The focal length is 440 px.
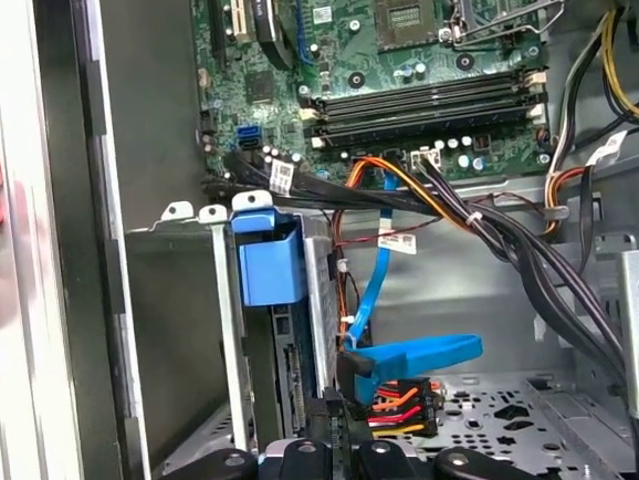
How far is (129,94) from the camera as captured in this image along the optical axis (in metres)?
0.230

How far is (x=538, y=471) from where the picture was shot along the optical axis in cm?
20.3

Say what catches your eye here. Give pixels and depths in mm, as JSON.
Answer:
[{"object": "perforated bay floor", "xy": [510, 410], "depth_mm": 275}]

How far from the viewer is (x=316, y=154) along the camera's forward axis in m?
0.322

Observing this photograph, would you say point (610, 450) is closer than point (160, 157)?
Yes

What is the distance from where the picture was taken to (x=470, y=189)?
311 mm

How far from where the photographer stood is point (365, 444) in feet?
0.371

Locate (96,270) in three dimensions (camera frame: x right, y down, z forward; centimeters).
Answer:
(-9.2, 1.3, 17.8)

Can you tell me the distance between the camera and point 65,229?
180 mm

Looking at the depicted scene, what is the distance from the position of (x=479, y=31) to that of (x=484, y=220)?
0.466 feet

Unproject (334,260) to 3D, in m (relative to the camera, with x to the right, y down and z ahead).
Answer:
(0.009, 0.012, 0.260)

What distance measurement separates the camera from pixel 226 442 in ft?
0.726

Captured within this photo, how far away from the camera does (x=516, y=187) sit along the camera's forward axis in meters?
0.309

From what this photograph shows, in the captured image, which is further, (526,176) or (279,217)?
(526,176)

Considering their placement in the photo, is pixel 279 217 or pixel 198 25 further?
pixel 198 25

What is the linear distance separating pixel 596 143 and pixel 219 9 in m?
0.285

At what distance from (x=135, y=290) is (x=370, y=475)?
6.51 inches

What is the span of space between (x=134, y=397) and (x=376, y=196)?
16.3 centimetres
